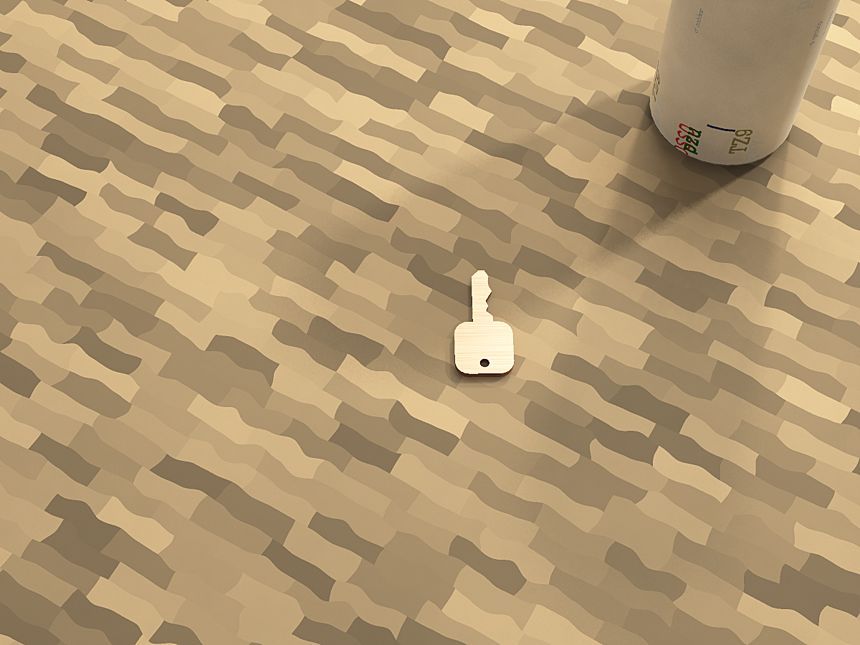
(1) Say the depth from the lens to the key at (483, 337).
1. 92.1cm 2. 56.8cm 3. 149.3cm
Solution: 2
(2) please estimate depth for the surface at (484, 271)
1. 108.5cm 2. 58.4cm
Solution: 2
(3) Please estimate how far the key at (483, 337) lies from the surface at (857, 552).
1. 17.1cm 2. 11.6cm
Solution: 1
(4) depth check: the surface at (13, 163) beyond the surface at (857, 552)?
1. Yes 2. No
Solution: 1
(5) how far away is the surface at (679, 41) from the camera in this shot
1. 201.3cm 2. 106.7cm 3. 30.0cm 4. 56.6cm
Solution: 4
